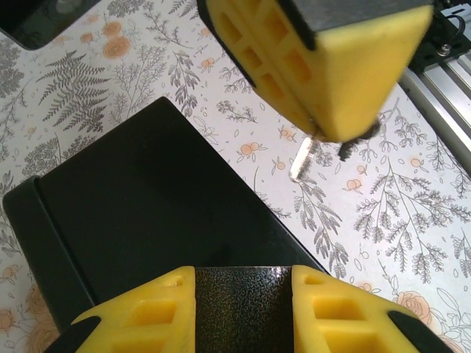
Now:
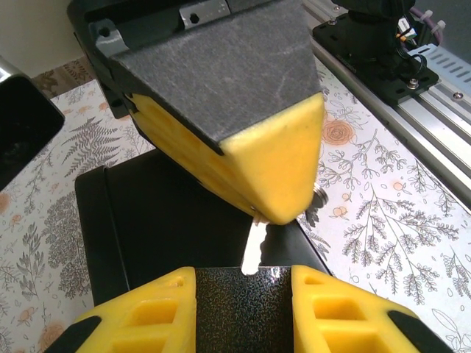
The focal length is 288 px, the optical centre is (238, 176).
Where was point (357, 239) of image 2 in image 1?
[369, 215]
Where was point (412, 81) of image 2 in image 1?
[444, 47]
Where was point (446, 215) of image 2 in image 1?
[460, 196]
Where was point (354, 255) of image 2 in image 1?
[365, 231]
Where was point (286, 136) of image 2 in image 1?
moved
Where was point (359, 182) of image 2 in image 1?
[376, 155]
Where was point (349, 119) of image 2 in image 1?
hidden
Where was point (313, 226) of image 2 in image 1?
[324, 197]
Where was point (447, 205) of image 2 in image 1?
[463, 186]
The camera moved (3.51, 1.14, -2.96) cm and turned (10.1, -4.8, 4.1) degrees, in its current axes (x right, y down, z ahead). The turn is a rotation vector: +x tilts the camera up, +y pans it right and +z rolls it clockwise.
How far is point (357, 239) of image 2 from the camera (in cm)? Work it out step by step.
Match in image 1: (369, 215)
Lens distortion: small
Corrected for the turn = (369, 215) rotated by (-10.1, 4.8, -4.1) degrees = (410, 260)
Parallax in x = 410 - 357 = 53 px
Pixels from centre = 410 - 238 = 172 px
Depth = (focal length * move right - pixels from centre * move ahead) / parallax = (288 * 3.51 - 172 * (-2.96)) / 53 = (1010.88 - (-509.12)) / 53 = 1520 / 53 = 28.7 cm
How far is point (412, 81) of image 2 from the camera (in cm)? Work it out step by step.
Match in image 1: (444, 47)
Lens distortion: small
Corrected for the turn = (444, 47) rotated by (-10.1, 4.8, -4.1) degrees = (459, 83)
Parallax in x = 459 - 412 = 47 px
Pixels from centre = 459 - 238 = 221 px
Depth = (focal length * move right - pixels from centre * move ahead) / parallax = (288 * 3.51 - 221 * (-2.96)) / 47 = (1010.88 - (-654.16)) / 47 = 1665.04 / 47 = 35.4 cm
